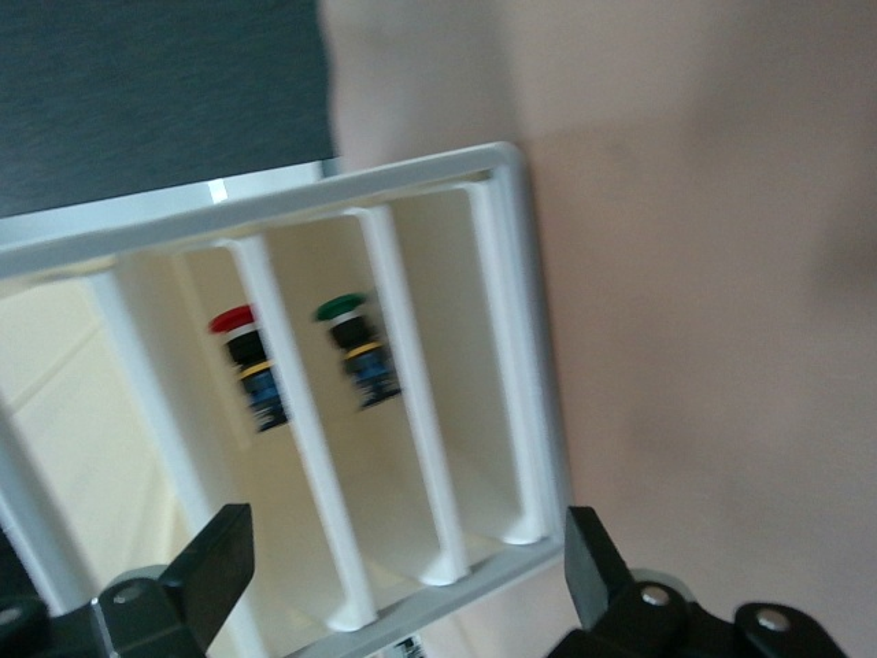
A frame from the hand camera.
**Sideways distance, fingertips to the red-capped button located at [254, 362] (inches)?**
left by 4.1 inches

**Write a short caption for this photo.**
Push buttons in a divided tray

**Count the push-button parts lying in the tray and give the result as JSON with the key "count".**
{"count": 2}

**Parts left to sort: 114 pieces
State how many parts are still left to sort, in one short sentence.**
There are 114 pieces left to sort.

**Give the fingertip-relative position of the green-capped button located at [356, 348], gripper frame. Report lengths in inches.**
left by 1.9 inches, up by 1.4 inches and forward by 7.8 inches

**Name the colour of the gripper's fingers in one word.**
Black

